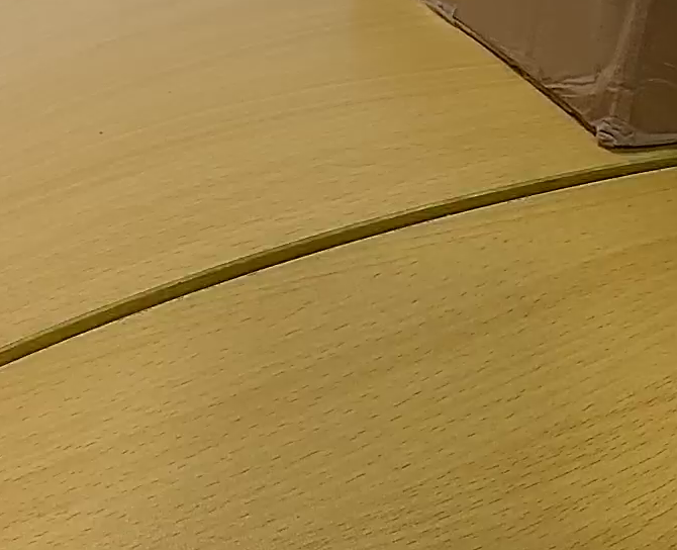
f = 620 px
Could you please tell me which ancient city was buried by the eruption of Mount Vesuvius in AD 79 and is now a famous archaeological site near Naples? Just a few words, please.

Pompeii

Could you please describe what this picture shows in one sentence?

The picture shows a yellowish wood-grain surface crossed by a curved edge or strip, with the corner of a brown cardboard box at the upper right.

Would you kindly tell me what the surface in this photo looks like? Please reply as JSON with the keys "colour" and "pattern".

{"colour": "yellowish brown", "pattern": "wood grain"}

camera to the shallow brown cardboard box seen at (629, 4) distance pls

0.185m

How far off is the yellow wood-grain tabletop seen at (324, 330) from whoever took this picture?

0.168m

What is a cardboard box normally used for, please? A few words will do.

Storing or shipping things

